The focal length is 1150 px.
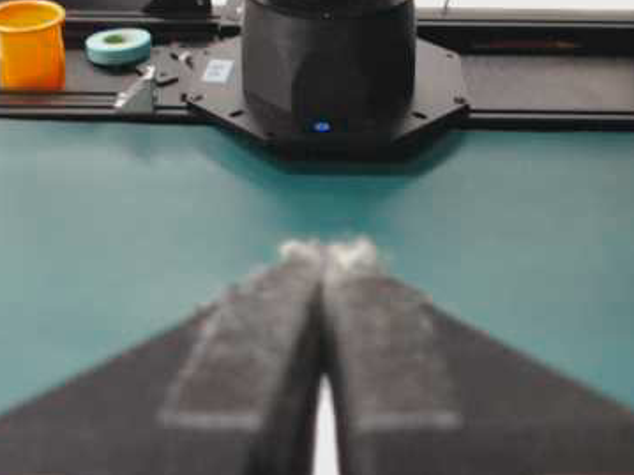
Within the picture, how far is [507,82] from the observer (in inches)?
36.16

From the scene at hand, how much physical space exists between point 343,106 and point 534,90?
0.656ft

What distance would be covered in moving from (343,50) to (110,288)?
223 mm

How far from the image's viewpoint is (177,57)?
926 mm

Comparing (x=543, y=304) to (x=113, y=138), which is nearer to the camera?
(x=543, y=304)

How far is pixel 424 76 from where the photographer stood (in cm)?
86.4

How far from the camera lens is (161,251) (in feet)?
2.289

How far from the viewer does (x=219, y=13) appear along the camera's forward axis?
0.992m

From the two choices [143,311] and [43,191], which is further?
[43,191]

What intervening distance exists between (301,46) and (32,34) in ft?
0.742

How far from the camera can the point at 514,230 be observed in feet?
2.395

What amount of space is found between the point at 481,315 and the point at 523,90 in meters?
0.307

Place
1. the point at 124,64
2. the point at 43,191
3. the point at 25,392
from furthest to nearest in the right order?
the point at 124,64, the point at 43,191, the point at 25,392

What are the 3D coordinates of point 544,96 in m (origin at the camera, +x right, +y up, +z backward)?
(0.179, 0.111, -0.897)

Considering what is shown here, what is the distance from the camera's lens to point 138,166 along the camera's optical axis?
2.583ft

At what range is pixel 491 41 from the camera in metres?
0.977

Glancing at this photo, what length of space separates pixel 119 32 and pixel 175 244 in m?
0.297

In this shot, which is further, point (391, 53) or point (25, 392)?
point (391, 53)

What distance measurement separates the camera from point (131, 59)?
916mm

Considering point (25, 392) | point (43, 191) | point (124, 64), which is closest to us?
point (25, 392)

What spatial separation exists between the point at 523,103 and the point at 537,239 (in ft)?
0.632

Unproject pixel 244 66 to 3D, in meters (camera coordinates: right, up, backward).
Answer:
(-0.051, 0.122, -0.817)

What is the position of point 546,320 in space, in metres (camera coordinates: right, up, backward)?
(0.130, -0.047, -0.647)
